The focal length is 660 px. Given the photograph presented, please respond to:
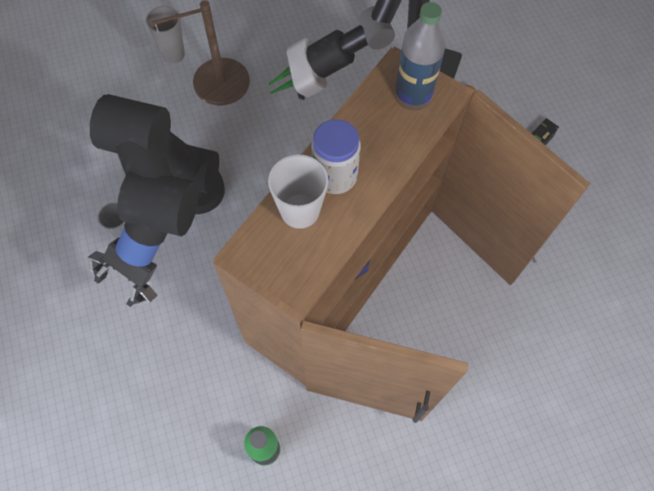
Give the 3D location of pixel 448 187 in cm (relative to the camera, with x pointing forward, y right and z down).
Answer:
(140.8, 25.9, -12.3)

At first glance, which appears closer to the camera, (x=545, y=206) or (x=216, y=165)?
(x=545, y=206)

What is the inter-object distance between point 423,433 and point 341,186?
0.60m

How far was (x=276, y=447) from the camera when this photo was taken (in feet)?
4.03

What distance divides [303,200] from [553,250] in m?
0.74

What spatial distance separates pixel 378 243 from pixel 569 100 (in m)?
0.81

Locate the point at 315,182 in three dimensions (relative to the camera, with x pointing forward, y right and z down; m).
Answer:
(0.996, -0.017, -0.096)

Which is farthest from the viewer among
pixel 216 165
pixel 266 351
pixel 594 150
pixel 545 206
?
pixel 594 150

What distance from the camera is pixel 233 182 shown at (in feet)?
5.16

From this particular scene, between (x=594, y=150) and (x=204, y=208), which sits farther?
(x=594, y=150)

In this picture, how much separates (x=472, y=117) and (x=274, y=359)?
2.038 feet

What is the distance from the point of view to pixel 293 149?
1612 millimetres

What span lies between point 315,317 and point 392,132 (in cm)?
33.5

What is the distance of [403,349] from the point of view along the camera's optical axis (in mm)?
948

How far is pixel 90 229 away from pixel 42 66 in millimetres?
499

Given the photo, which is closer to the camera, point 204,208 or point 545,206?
point 545,206

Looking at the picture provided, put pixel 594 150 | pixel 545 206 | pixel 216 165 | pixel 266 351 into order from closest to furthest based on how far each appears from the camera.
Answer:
pixel 545 206
pixel 266 351
pixel 216 165
pixel 594 150

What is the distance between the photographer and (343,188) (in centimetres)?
102.9

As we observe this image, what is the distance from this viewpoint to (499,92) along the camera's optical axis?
1.68 m

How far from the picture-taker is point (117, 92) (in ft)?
5.49

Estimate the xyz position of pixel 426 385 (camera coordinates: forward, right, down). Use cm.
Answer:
(107.0, 16.1, 22.8)

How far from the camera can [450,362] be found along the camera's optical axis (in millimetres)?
941

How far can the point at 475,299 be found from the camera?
4.798 feet
